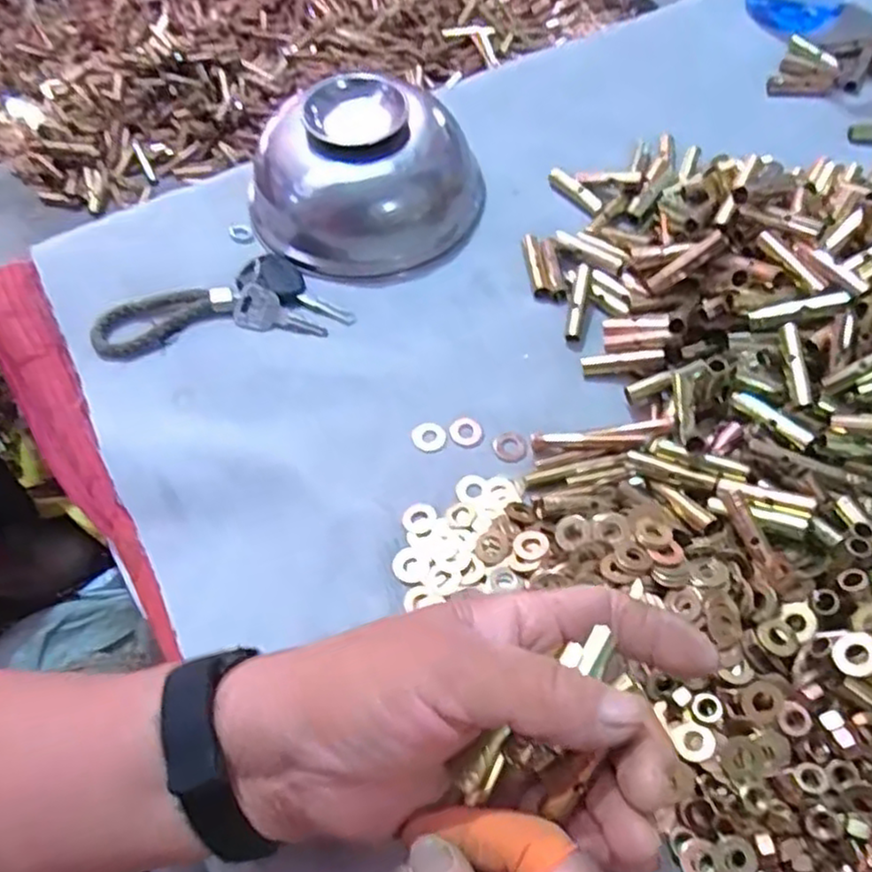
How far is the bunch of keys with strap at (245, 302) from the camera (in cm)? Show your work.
Endpoints: (92, 347), (353, 315)
True size: about 14.7 cm
Size in the image = sqrt((353 - 92)^2 + (347 - 315)^2) = 263 px
Focal length: about 710 px
Distance = focal length * true size / size in the image = 710 * 14.7 / 263 = 39.7 cm
